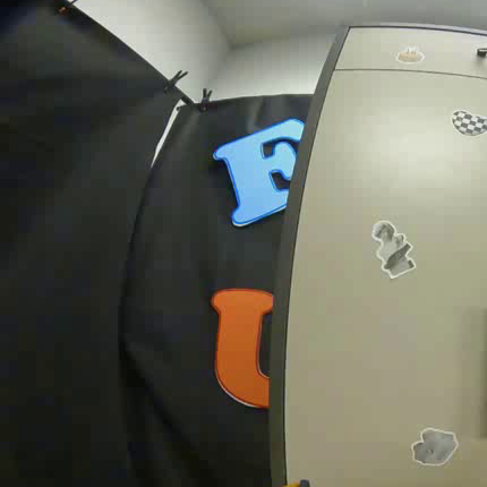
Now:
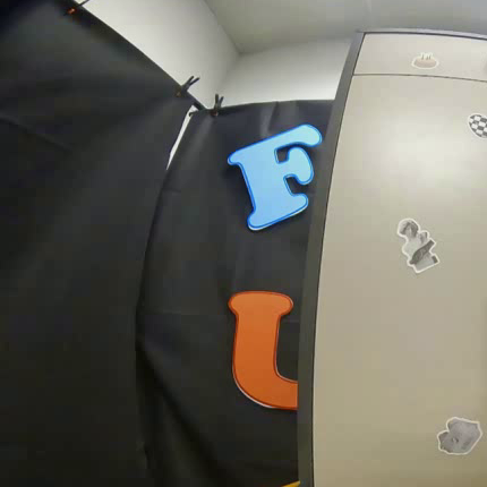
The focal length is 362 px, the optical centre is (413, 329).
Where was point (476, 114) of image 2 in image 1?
[460, 111]
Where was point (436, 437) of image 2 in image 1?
[411, 448]
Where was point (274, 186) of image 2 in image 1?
[259, 181]
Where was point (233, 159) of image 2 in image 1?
[219, 154]
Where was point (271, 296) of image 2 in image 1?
[253, 293]
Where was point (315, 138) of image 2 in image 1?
[300, 133]
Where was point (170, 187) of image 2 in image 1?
[155, 183]
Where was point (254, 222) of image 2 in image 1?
[237, 218]
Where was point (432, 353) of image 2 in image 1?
[406, 361]
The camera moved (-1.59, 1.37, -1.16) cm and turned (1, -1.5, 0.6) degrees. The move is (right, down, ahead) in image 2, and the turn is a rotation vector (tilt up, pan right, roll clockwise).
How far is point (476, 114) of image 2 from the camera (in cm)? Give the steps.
Match in image 1: (460, 111)
Lens distortion: too large to triangulate
Estimated depth ≈ 37.4 cm
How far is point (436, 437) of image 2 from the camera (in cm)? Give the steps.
Match in image 1: (411, 448)
Lens distortion: too large to triangulate
Estimated depth ≈ 35.2 cm
